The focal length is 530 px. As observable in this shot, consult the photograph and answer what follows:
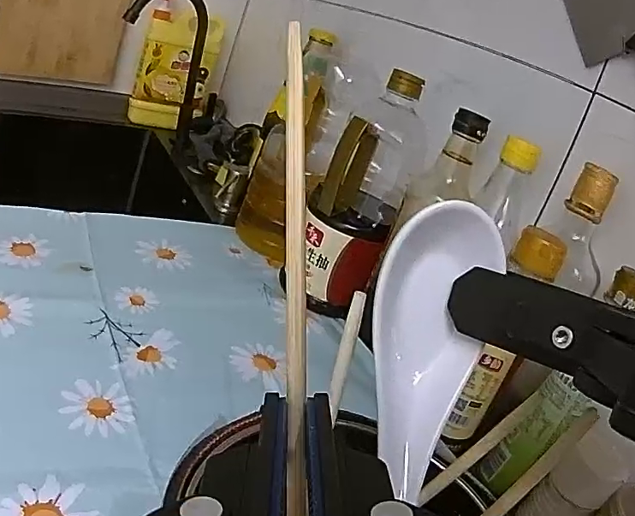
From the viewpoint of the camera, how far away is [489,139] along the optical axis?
489mm

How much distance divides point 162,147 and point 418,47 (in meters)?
0.50

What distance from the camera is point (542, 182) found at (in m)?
0.44

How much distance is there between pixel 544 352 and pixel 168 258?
485 millimetres

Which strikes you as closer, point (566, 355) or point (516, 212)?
point (566, 355)

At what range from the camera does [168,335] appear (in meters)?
0.43

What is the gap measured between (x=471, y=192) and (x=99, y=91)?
76.8 cm

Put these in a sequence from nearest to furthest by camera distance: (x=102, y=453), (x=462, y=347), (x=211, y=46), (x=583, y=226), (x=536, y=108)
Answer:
(x=462, y=347) < (x=102, y=453) < (x=583, y=226) < (x=536, y=108) < (x=211, y=46)

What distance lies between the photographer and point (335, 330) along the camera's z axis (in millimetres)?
536

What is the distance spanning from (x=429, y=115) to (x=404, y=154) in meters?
0.09

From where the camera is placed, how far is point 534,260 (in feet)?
1.08

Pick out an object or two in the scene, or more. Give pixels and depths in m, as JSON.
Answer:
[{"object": "cleaver", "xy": [613, 6], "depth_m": 0.359}, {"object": "spoon", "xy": [430, 323], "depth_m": 0.148}, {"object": "long wooden chopstick", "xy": [296, 221], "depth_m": 0.141}]

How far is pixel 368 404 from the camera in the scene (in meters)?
0.45

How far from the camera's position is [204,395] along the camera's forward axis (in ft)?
1.26

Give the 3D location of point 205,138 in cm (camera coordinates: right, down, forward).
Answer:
(-18.8, -20.4, 86.8)

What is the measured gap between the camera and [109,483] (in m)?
0.28

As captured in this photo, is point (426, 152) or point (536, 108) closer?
point (536, 108)

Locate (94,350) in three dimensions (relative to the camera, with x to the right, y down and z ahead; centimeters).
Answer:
(-17.4, 7.1, 38.3)
